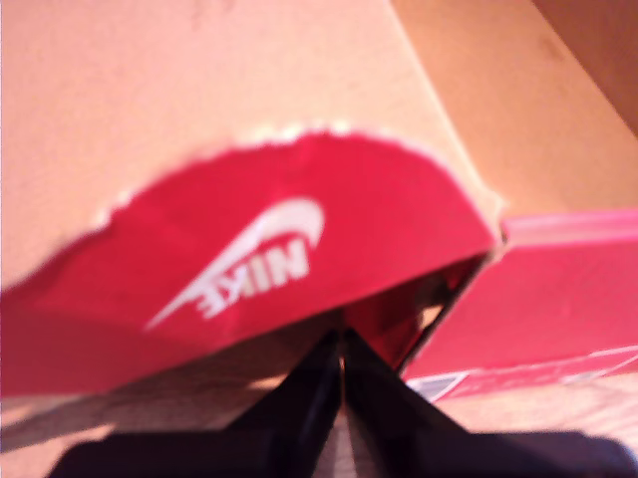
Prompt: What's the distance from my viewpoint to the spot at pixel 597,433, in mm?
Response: 172 mm

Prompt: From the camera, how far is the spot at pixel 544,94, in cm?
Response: 27.0 cm

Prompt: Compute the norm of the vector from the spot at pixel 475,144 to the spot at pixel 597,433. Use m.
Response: 0.143 m

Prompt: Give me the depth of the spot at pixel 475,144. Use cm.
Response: 23.7 cm

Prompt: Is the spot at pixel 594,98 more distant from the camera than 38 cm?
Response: nope

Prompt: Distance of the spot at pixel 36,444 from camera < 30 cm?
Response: yep

